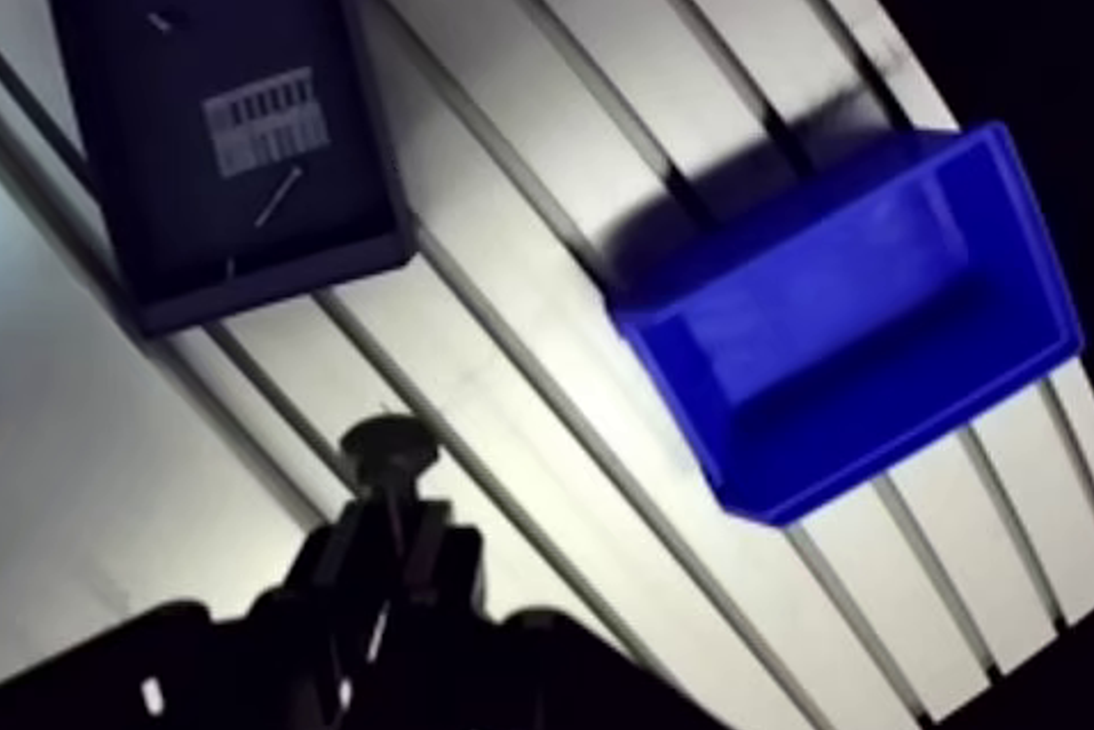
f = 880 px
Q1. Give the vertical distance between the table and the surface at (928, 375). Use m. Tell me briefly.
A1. It's 0.041 meters up.

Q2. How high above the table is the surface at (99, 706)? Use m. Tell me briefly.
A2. It's 0.280 meters up.

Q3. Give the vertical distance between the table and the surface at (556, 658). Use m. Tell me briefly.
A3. It's 0.273 meters up.

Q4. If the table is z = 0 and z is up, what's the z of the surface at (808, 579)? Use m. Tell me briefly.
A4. Its height is 0.000 meters.

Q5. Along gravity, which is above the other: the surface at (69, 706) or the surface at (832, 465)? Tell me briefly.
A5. The surface at (69, 706) is higher.

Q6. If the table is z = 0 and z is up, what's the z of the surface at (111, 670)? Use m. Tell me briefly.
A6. It's 0.276 meters up.

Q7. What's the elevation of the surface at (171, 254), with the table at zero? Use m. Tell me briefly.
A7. It's 0.000 meters up.

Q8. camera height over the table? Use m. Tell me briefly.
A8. The camera is at 0.373 meters.

